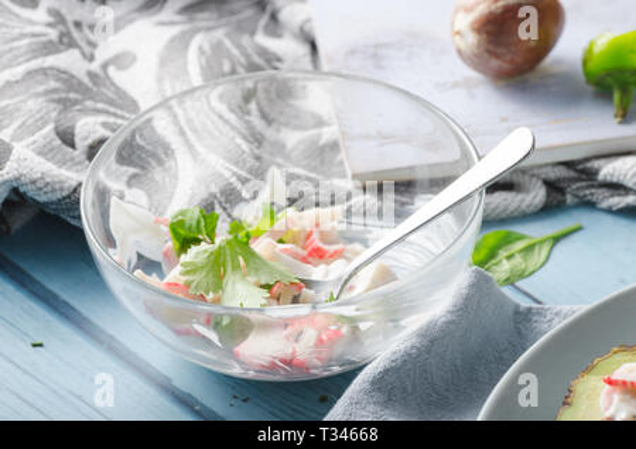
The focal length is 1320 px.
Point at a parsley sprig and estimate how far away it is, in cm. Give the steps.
Position in the image: (224, 260)
Edge pixels: (170, 222), (267, 292)
Size in the image = √((267 − 170)² + (292 − 222)²) = 120 px
Actual size ≈ 5.1 cm
Depth = focal length × actual size / size in the image = 1320 × 5.1 / 120 = 56.1 cm
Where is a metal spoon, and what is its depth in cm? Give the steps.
Position in the image: (437, 206)
Edge pixels: (318, 294), (533, 136)
Size in the image = √((533 − 318)² + (294 − 136)²) = 267 px
Actual size ≈ 11.4 cm
Depth = focal length × actual size / size in the image = 1320 × 11.4 / 267 = 56.4 cm
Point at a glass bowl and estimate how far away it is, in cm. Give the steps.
Position in the image: (315, 171)
Edge pixels: (84, 211), (482, 205)
Size in the image = √((482 − 84)² + (211 − 205)²) = 398 px
Actual size ≈ 19.6 cm
Depth = focal length × actual size / size in the image = 1320 × 19.6 / 398 = 65.0 cm
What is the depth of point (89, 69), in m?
0.739
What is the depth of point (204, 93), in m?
0.663
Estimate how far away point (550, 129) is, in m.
0.693
